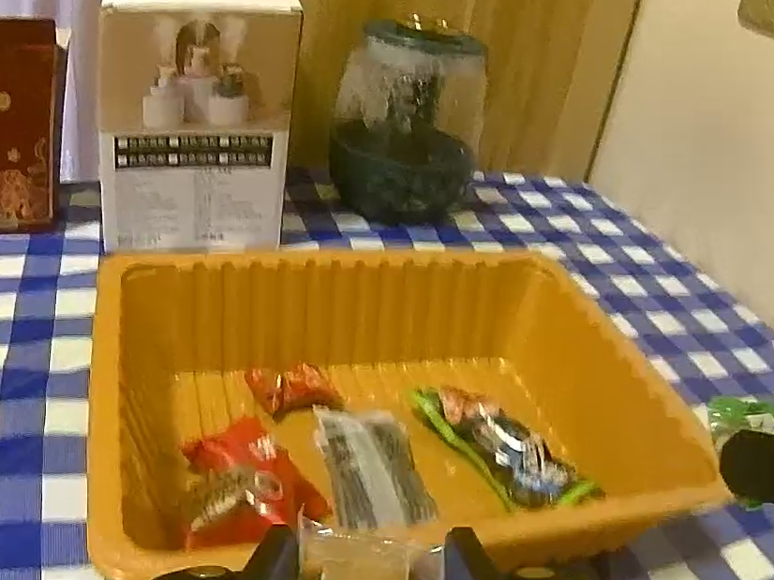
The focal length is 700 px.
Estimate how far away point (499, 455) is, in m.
0.35
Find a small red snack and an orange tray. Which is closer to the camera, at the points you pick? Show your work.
Small red snack: at (290, 390), depth ≈ 37.2 cm
Orange tray: at (504, 326), depth ≈ 44.0 cm
Comparison: 37.2 < 44.0
Answer: small red snack
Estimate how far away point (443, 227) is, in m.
0.60
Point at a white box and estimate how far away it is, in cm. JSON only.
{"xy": [197, 55], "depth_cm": 41.7}
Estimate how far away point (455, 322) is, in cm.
43.1
